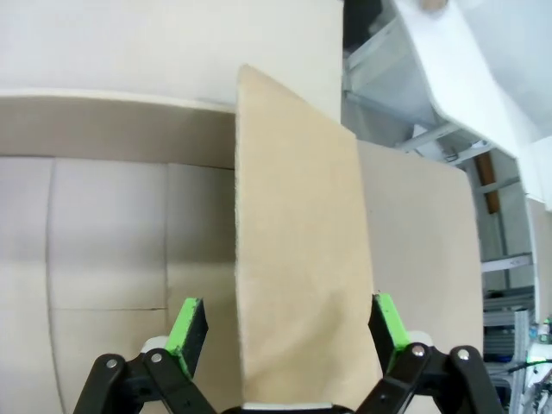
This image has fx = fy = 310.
What's the range from the camera to the spot at <325, 162> in centimetres? 18.5 cm.
The spot at <471, 129> is how far from the spot at <483, 168> in centimetres? 212.2 cm.
How much extra distance from the camera does the spot at <483, 168> have compared with the spot at <266, 396> in centimetres? 214.1 cm.
Where along the depth axis is the spot at <546, 203>, counting from the camera in centimetres? 120.8 cm.
Which is closest to the camera between the spot at <452, 315> and the spot at <471, 129>? The spot at <452, 315>.
Looking at this photo, what's the depth of the spot at <147, 193> in centimetres? 24.4 cm.
Let me check the distance from the spot at <452, 315> to the spot at <147, 193>. (in centimetres) 45.7 cm.
